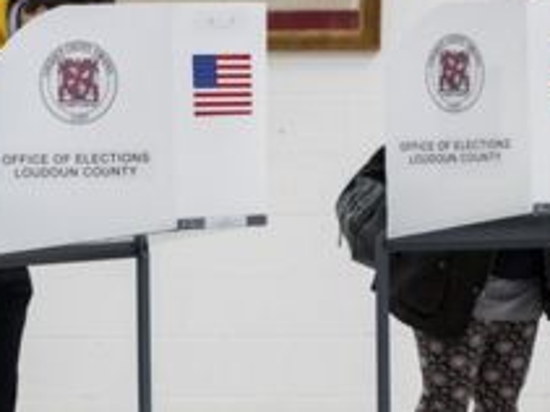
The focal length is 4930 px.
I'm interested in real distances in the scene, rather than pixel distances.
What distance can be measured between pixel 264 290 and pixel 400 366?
45 cm

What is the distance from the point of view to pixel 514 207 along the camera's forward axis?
970cm

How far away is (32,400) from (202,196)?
4.95 m

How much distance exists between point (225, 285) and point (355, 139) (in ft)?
1.85

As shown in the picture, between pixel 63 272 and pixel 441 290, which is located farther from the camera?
pixel 63 272

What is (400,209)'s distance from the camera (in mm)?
9978

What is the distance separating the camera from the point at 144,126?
9192mm

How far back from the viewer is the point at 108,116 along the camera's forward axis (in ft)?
30.0

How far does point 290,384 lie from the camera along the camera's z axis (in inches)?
562

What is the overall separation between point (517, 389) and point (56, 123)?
1.83 metres

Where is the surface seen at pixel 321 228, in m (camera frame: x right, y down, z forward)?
(0.14, 0.06, 14.23)

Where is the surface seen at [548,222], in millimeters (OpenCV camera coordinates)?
(560, 35, 10118)

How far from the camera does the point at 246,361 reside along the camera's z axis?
1425cm

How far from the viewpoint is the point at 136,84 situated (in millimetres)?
9191

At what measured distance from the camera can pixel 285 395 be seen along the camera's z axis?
14.3 m

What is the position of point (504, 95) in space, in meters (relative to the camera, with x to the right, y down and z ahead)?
(0.45, -0.22, 9.74)

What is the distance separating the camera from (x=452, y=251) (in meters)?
10.2

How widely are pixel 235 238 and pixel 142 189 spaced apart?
5.06 m

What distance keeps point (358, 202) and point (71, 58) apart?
130cm

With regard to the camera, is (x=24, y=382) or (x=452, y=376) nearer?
(x=452, y=376)

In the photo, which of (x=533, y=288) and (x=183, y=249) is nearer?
(x=533, y=288)
